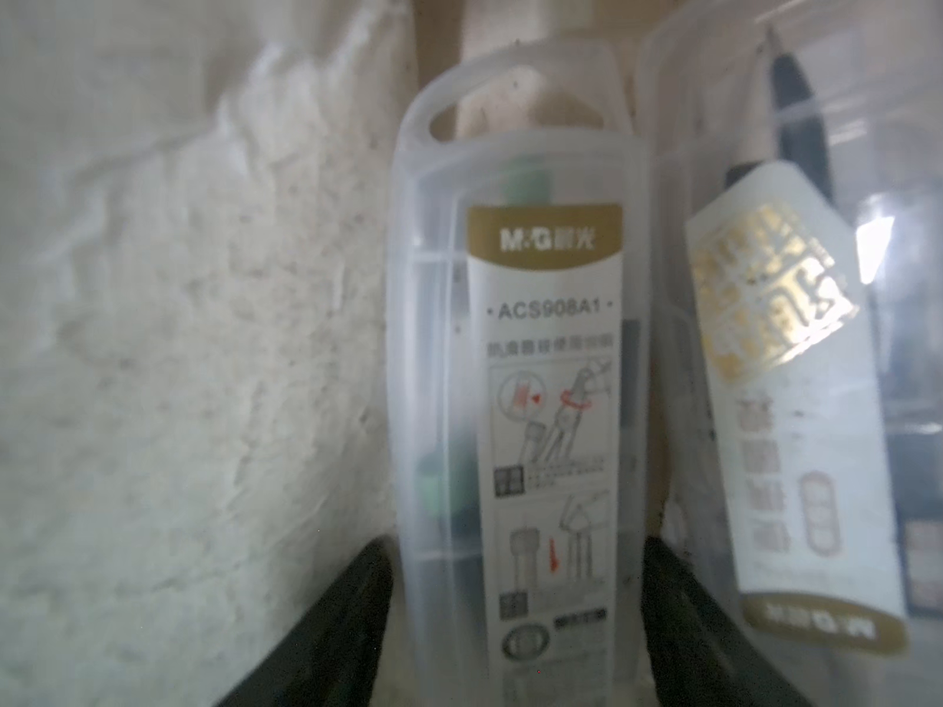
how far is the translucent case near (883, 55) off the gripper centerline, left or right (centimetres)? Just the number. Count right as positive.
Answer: 6.1
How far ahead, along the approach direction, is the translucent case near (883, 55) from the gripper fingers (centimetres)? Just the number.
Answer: 1.8
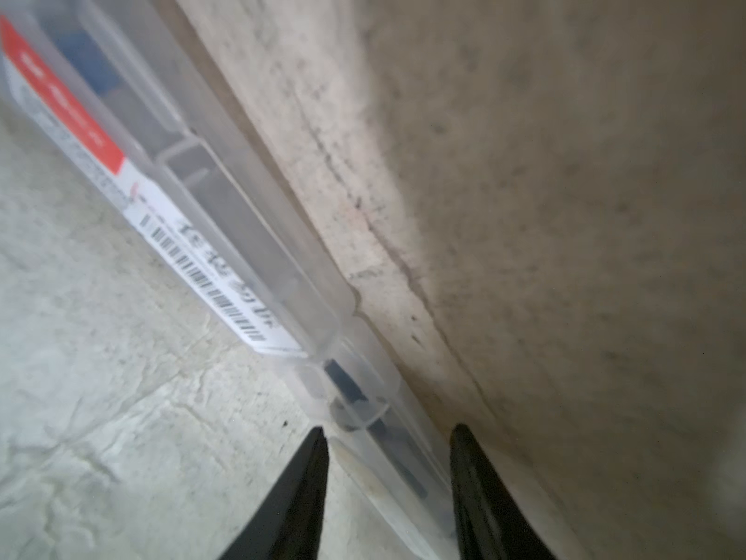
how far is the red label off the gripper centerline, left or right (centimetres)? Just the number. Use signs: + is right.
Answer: -6.6
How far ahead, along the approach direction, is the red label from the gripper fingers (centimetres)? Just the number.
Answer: 0.6
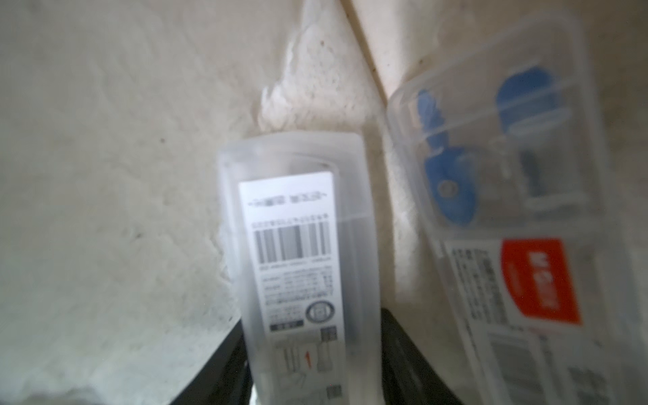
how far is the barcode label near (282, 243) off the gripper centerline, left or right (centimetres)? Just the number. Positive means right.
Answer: -1.2
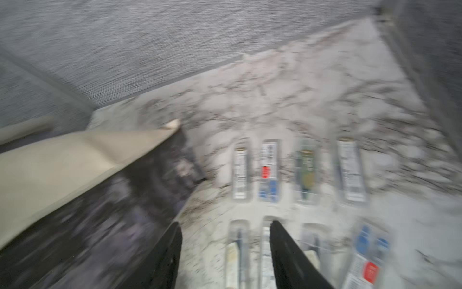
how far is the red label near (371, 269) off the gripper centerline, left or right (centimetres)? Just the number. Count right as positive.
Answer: 21.6
